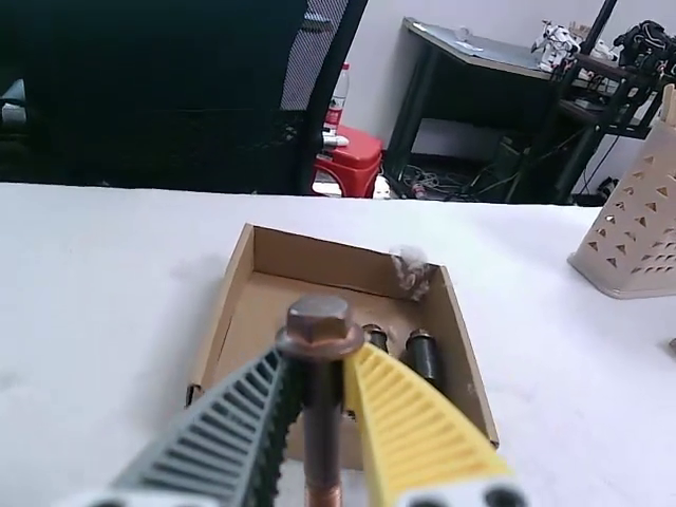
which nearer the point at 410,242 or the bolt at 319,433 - the bolt at 319,433
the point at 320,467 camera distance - 4.9 inches
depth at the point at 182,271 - 14.6 inches
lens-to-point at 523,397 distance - 14.3 inches
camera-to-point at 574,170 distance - 72.6 inches
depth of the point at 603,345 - 18.3 inches
